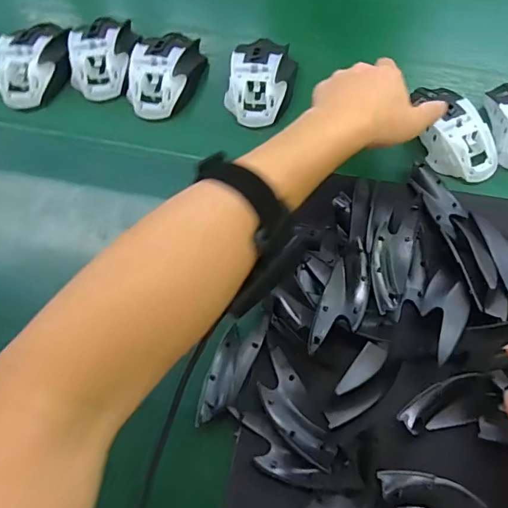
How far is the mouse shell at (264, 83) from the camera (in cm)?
48.9
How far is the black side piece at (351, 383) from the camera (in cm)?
33.8
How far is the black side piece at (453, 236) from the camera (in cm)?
38.6
